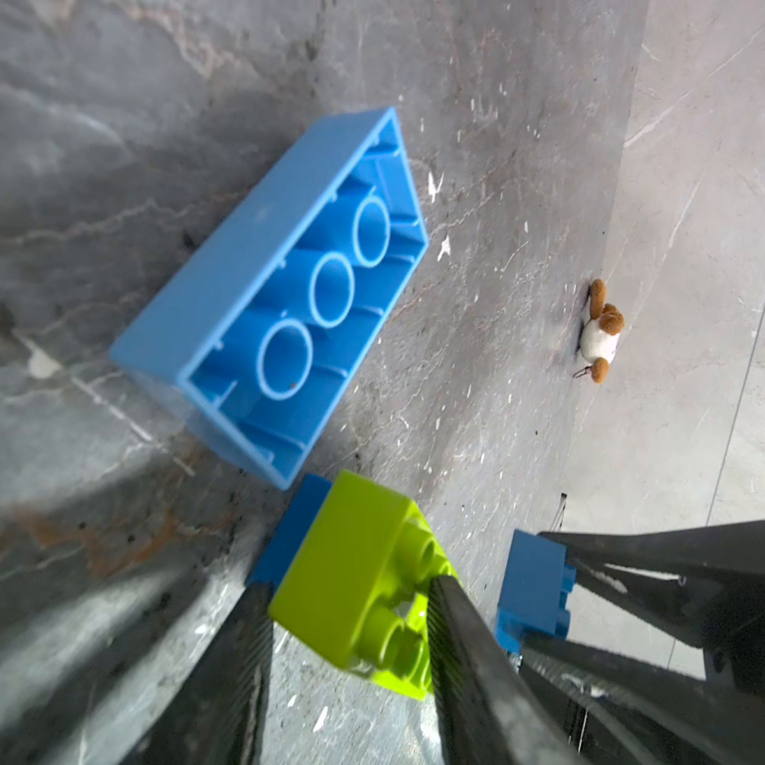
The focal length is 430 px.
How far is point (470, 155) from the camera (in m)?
0.168
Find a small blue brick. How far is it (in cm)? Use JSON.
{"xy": [278, 556], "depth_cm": 10.8}
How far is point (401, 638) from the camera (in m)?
0.093
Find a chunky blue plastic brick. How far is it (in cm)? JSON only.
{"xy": [308, 306], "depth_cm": 7.4}
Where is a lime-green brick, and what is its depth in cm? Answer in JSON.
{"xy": [367, 561], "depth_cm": 9.3}
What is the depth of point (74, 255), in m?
0.063
